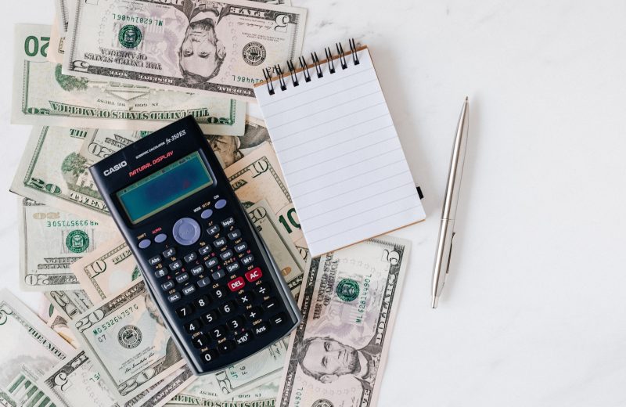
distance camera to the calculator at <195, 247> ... 21.6 in.
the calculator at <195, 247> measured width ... 3.0 in.
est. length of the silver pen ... 5.7 in.
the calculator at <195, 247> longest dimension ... 6.2 in.
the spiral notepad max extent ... 5.1 in.
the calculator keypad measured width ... 2.6 in.
